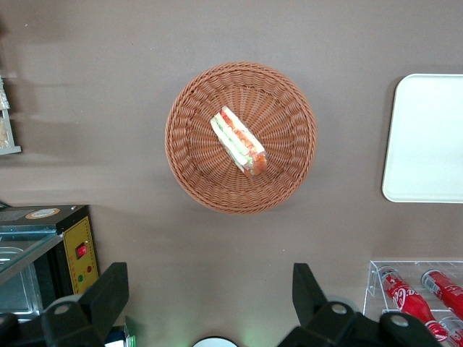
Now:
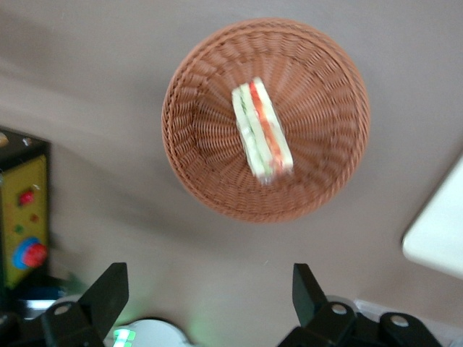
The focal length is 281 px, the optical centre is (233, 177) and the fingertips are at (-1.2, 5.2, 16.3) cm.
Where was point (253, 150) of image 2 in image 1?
[235, 151]
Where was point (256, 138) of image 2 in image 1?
[234, 143]
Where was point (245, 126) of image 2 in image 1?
[225, 139]
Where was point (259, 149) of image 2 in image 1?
[239, 148]
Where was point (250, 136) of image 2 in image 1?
[230, 143]
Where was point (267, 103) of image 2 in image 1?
[235, 119]
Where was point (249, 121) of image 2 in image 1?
[226, 134]
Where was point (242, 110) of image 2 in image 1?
[220, 130]
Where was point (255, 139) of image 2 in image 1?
[234, 144]
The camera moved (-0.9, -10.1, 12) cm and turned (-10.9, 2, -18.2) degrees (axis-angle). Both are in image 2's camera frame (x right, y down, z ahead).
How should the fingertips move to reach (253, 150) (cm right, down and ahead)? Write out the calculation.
In image 1: (235, 151)
Lens distortion: small
Corrected for the turn = (235, 151) rotated by (10.9, -2, 18.2) degrees = (242, 97)
Parallax in y = 97 - 150 = -53 px
Pixels from centre = 97 - 177 = -80 px
Depth = (focal length · move down - pixels from centre · move ahead) / parallax = (281 · (-10.1) - (-80) · 12) / (-53) = (-2838.1 - (-960)) / (-53) = -1878.1 / (-53) = 35.4 cm
Right of the camera = (x - centre x) · depth / focal length = (253 - 233) · 35.4 / 281 = 2.5 cm
Down from the camera = (y - centre y) · depth / focal length = (150 - 177) · 35.4 / 281 = -3.4 cm
Offset = (right, down, depth) - fingertips = (2.5, -3.4, 35.4) - (-1.2, 5.2, 16.3) = (3.7, -8.6, 19.1) cm
Between the fingers? no
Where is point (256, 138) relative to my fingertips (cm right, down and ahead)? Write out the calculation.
In image 1: (234, 143)
Lens distortion: small
Corrected for the turn = (234, 143) rotated by (10.9, -2, 18.2) degrees = (244, 88)
Parallax in y = 88 - 138 = -50 px
Pixels from centre = 88 - 177 = -89 px
Depth = (focal length · move down - pixels from centre · move ahead) / parallax = (281 · (-10.1) - (-89) · 12) / (-50) = (-2838.1 - (-1068)) / (-50) = -1770.1 / (-50) = 35.4 cm
Right of the camera = (x - centre x) · depth / focal length = (256 - 233) · 35.4 / 281 = 2.9 cm
Down from the camera = (y - centre y) · depth / focal length = (138 - 177) · 35.4 / 281 = -4.9 cm
Offset = (right, down, depth) - fingertips = (2.9, -4.9, 35.4) - (-1.2, 5.2, 16.3) = (4.1, -10.1, 19.1) cm
Between the fingers? no
